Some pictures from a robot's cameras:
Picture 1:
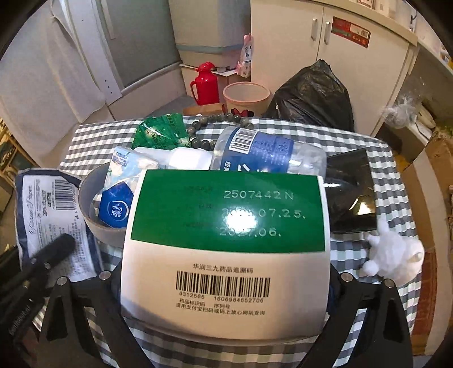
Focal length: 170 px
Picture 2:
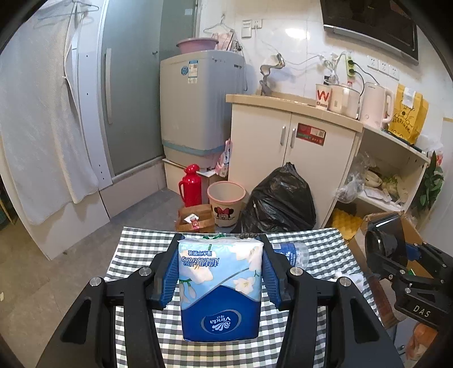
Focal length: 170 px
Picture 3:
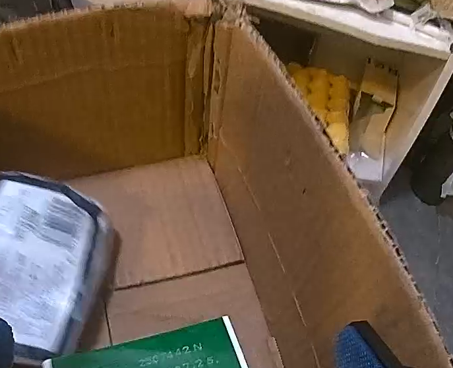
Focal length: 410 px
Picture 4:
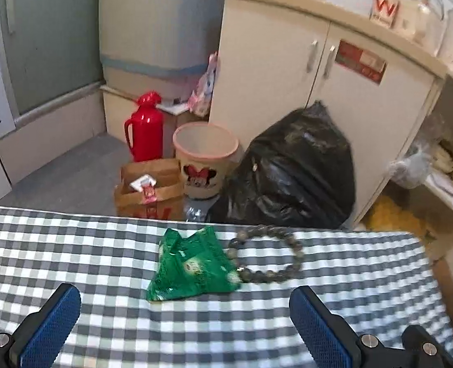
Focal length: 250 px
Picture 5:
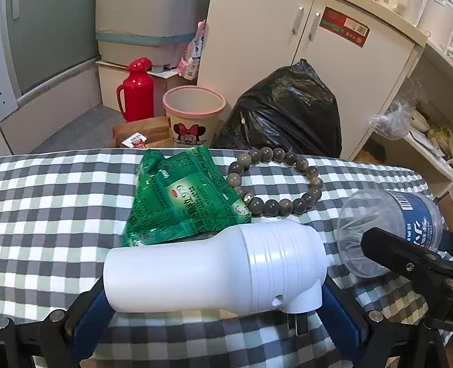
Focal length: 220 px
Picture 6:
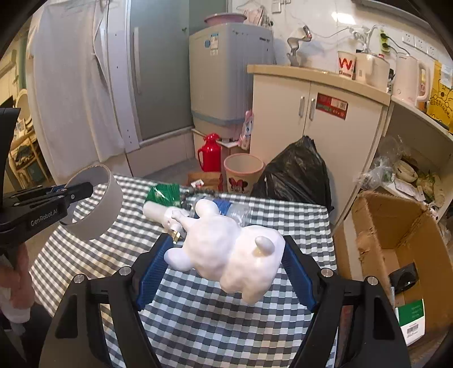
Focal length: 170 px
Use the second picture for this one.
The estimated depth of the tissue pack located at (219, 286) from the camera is 90 mm.
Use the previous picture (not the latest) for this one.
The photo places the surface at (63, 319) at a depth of 56 mm.
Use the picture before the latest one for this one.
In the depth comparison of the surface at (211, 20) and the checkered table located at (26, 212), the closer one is the checkered table located at (26, 212).
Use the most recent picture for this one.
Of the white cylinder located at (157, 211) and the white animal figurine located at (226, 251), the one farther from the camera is the white cylinder.
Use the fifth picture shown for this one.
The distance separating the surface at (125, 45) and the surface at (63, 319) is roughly 1002 mm.
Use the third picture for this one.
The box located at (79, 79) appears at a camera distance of 247 mm.
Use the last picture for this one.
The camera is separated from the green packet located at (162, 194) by 336 mm.
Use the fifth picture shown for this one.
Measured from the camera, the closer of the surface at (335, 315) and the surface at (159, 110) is the surface at (335, 315).
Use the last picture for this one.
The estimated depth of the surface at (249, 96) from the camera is 959 mm.
